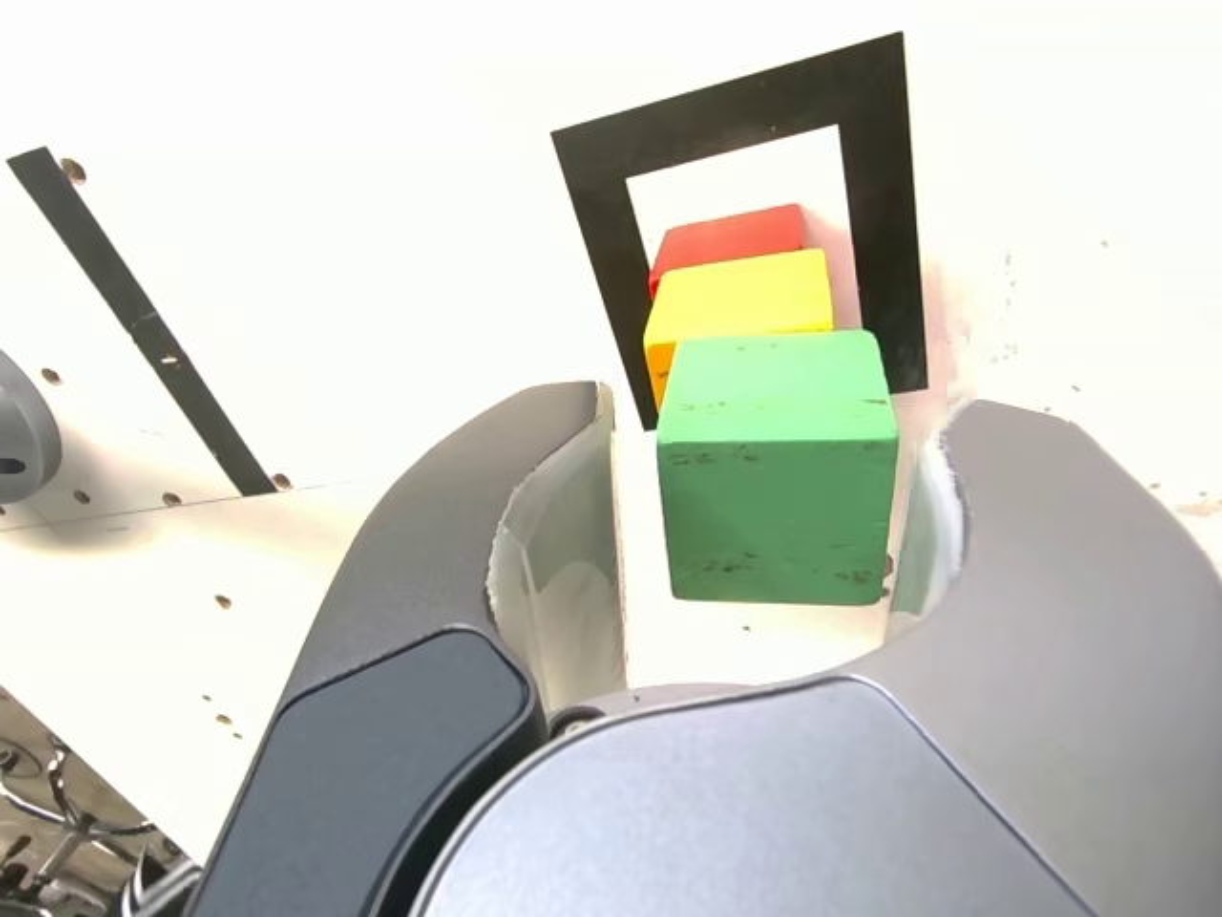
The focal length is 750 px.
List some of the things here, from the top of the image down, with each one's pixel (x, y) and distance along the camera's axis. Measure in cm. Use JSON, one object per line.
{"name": "red block", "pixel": [779, 230], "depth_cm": 20.3}
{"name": "yellow block", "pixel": [791, 291], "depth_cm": 16.6}

